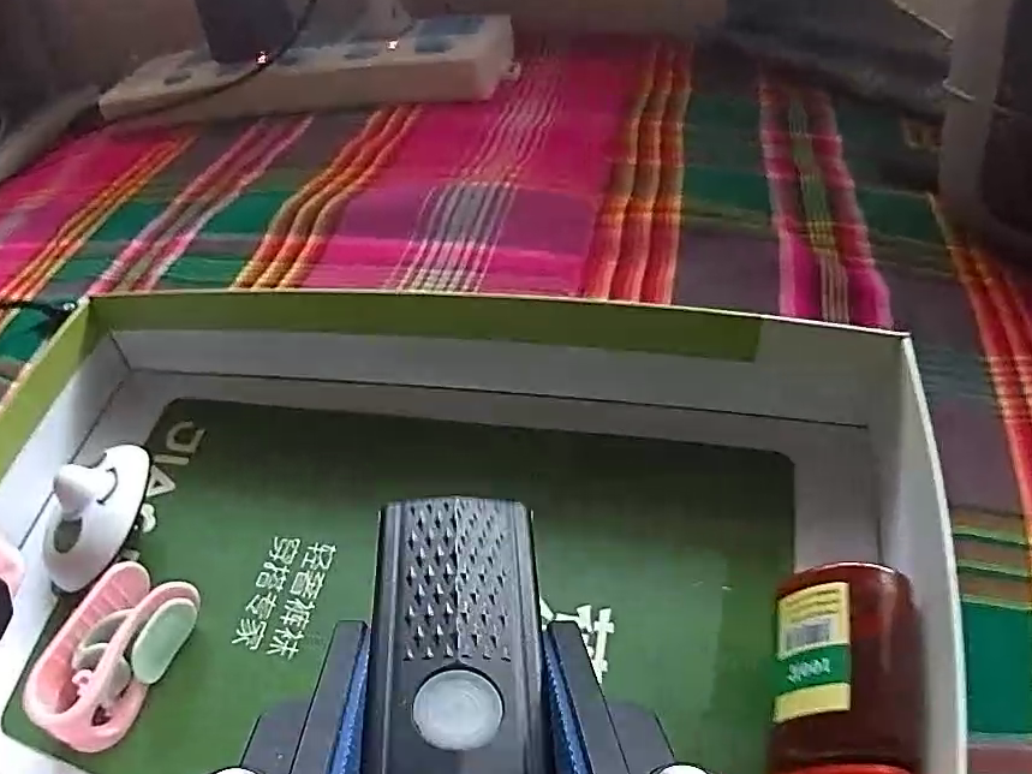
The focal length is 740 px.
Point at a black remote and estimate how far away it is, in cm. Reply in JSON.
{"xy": [455, 773], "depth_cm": 10.0}
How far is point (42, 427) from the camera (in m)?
0.21
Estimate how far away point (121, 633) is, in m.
0.16
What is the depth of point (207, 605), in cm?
18.1
